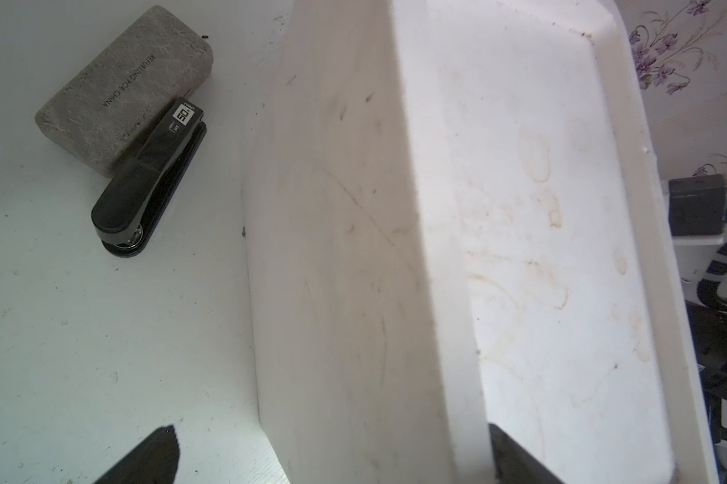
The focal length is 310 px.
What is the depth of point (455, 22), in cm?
13.9
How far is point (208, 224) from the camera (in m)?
0.321
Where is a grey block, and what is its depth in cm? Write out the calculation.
Position in the image: (102, 114)
Edge pixels: (68, 151), (187, 26)
Apparent span = √((187 − 68)² + (151 − 26)²) = 173 px
Actual span ≈ 16.1 cm
Distance = focal length × actual span ÷ apparent span = 310 × 16.1 ÷ 173 = 28.8 cm
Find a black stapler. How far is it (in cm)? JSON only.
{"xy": [131, 203], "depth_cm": 24.6}
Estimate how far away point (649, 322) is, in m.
0.169
